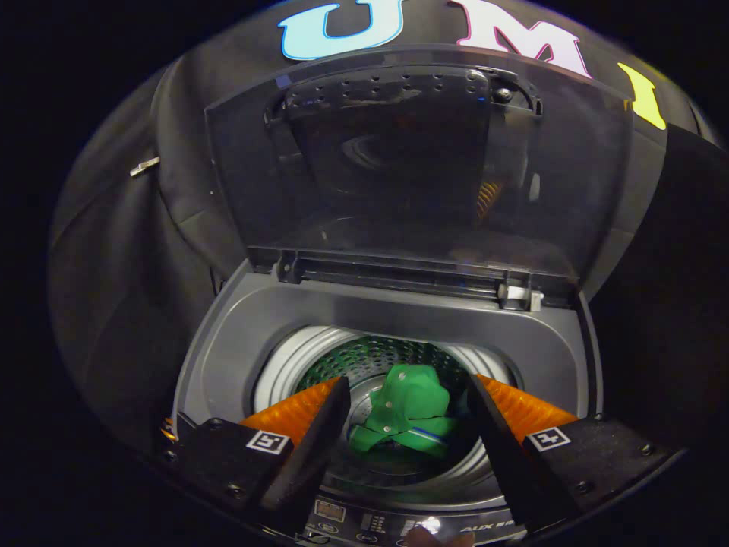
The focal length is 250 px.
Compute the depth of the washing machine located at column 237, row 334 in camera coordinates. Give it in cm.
About 23.4 centimetres

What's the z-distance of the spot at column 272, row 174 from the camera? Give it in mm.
About 198 millimetres

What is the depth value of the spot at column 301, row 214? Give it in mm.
About 223 millimetres

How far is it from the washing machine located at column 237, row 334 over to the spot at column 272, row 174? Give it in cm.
About 18.3 centimetres

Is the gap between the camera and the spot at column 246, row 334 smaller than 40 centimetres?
Yes

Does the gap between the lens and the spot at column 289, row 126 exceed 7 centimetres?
Yes

